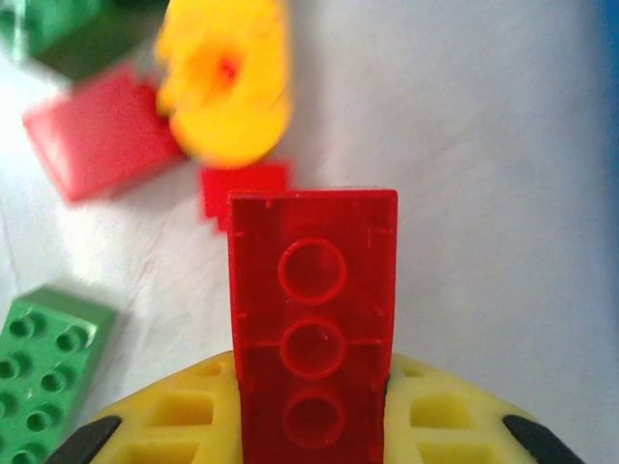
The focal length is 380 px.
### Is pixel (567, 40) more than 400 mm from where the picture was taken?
no

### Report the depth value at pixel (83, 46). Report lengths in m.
0.12 m or so.

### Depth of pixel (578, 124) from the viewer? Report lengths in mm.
Pixel (578, 124) sits about 176 mm away.

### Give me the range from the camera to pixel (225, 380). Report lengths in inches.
I'd estimate 3 in.

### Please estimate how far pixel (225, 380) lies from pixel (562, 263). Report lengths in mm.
I get 178 mm.

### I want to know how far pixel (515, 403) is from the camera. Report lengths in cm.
19 cm.

